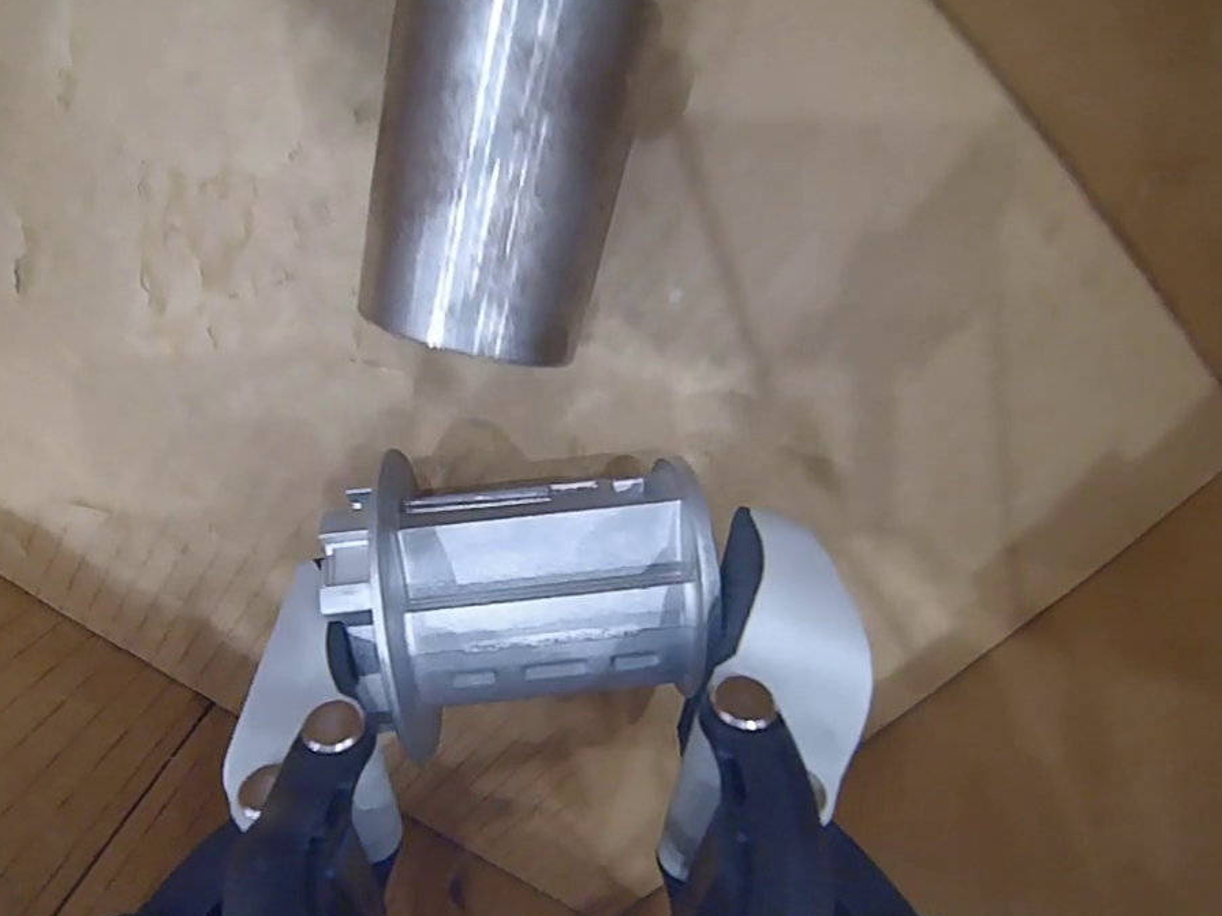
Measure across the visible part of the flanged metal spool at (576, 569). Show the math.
Real span ~ 6.1 cm
Opposite edges: (329, 622), (712, 540)
Span in pixels = sqrt((712 - 329)**2 + (622 - 540)**2) = 392 px
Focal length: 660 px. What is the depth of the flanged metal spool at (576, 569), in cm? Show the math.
Distance from the camera = focal length * real span / span in pixels = 660 * 6.1 / 392 = 10.3 cm
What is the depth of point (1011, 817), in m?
0.137
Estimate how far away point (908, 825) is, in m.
0.155
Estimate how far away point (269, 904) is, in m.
0.068
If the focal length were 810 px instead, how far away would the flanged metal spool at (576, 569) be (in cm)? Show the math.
Distance from the camera = focal length * real span / span in pixels = 810 * 6.1 / 392 = 12.6 cm
